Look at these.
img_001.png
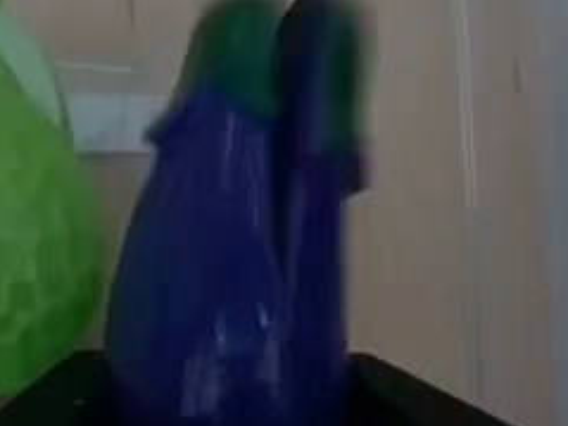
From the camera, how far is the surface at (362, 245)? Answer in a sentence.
The camera depth at the surface at (362, 245) is 18.2 cm.
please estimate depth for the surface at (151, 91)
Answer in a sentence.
In camera coordinates, the surface at (151, 91) has a depth of 16.2 cm.
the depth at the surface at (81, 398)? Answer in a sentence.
In this image, the depth of the surface at (81, 398) is roughly 8.5 cm.
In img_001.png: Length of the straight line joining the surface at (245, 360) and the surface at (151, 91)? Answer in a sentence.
Going straight from the surface at (245, 360) to the surface at (151, 91) covers 9.0 cm.
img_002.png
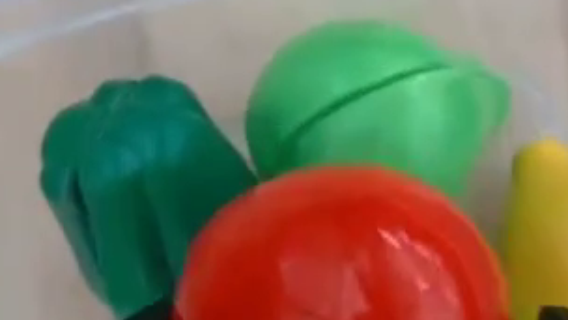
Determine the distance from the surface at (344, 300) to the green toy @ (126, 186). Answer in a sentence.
The surface at (344, 300) and the green toy @ (126, 186) sit about 5.1 cm from each other.
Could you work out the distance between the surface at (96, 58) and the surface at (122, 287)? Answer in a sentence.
From the surface at (96, 58) to the surface at (122, 287) it is 8.2 cm.
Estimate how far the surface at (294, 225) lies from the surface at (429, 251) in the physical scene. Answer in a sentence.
The distance separating the surface at (429, 251) and the surface at (294, 225) is roughly 1.9 cm.
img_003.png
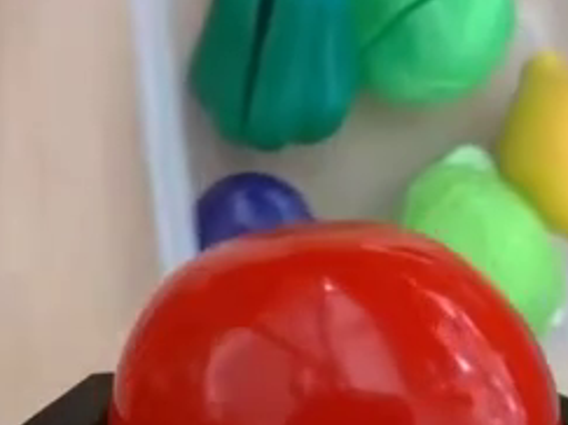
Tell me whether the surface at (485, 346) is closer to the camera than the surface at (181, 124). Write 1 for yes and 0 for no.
1
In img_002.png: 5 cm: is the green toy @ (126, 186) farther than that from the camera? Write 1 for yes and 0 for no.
1
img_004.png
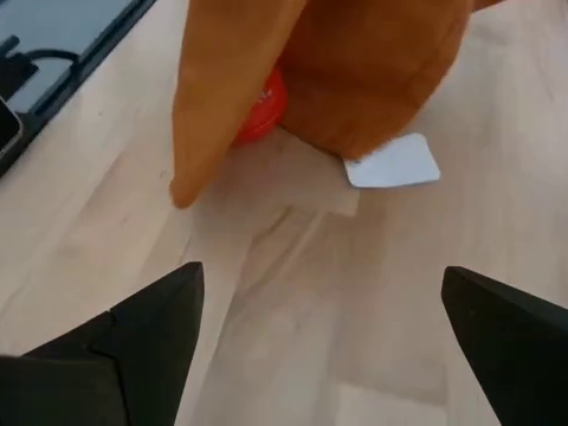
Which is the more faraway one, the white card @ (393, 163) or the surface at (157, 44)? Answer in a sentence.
Of the pair the white card @ (393, 163) and the surface at (157, 44), the one farther out is the surface at (157, 44).
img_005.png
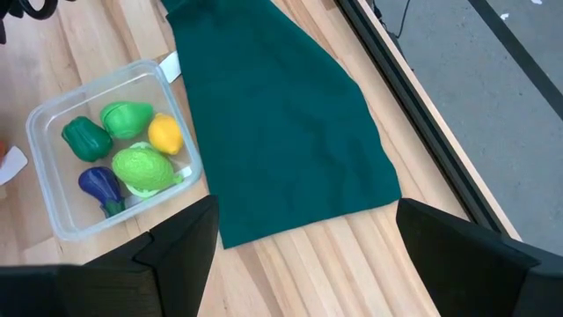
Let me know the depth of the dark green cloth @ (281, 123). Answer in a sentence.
The range from the camera to the dark green cloth @ (281, 123) is 37.8 cm.
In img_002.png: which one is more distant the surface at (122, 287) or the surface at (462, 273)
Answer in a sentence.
Depth comparison of the surface at (122, 287) and the surface at (462, 273): the farther is the surface at (122, 287).
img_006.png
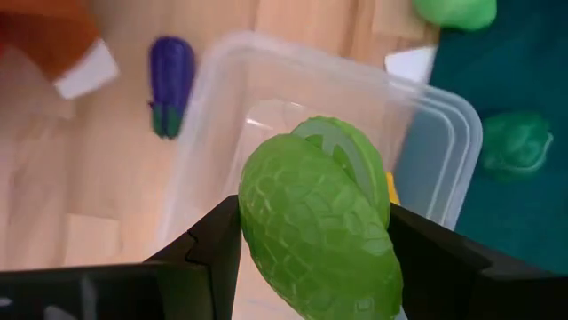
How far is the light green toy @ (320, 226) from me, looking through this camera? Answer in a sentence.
The light green toy @ (320, 226) is at a depth of 7.9 cm.
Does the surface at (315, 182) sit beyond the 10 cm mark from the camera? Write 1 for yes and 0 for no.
0
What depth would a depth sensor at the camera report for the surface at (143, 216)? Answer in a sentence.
From where the picture was taken, the surface at (143, 216) is about 24.0 cm away.
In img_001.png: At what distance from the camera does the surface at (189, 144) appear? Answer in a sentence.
The photo places the surface at (189, 144) at a depth of 9.6 cm.
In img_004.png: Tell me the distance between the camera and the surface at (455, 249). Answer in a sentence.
Relative to the camera, the surface at (455, 249) sits at a depth of 18.1 cm.
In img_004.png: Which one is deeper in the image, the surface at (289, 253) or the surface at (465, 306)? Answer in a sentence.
For the surface at (465, 306) versus the surface at (289, 253), the deeper object is the surface at (289, 253).
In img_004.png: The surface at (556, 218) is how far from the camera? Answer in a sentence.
From the lens, the surface at (556, 218) is about 19.0 cm away.
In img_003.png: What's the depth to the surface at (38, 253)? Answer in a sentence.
The camera's distance to the surface at (38, 253) comes out to 23.1 cm.
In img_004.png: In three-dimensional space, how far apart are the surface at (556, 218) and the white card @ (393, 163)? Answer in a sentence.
From the surface at (556, 218) to the white card @ (393, 163) it is 8.4 cm.
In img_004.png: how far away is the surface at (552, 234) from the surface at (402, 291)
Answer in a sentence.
Between the surface at (402, 291) and the surface at (552, 234), the distance is 8.2 cm.
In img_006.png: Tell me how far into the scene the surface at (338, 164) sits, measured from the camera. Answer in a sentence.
By my estimate, the surface at (338, 164) is 8.9 cm from the camera.
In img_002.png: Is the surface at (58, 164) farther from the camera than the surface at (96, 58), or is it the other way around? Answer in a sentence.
Comparing the surface at (58, 164) with the surface at (96, 58), the object at greater depth is the surface at (96, 58).
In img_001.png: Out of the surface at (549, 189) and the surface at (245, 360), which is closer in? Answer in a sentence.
Checking the surface at (549, 189) against the surface at (245, 360), the one with less depth is the surface at (245, 360).
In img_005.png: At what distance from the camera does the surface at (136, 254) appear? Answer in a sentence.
The range from the camera to the surface at (136, 254) is 6.2 cm.
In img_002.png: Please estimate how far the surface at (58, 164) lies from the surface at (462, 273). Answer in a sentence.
From the surface at (58, 164) to the surface at (462, 273) it is 7.8 cm.
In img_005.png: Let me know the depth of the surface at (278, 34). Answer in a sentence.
From where the picture was taken, the surface at (278, 34) is about 38.9 cm away.
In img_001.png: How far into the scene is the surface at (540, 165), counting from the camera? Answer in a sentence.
The camera sees the surface at (540, 165) at a depth of 20.6 cm.
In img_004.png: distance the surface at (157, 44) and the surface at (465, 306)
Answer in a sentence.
The surface at (465, 306) lies at a distance from the surface at (157, 44) of about 27.9 cm.
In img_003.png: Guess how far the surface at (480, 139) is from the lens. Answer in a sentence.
By my estimate, the surface at (480, 139) is 26.7 cm from the camera.
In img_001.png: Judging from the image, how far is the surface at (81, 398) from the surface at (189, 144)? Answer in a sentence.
distance from the surface at (81, 398) to the surface at (189, 144) is roughly 3.4 cm
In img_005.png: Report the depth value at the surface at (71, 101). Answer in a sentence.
The distance from the camera to the surface at (71, 101) is 33.9 cm.
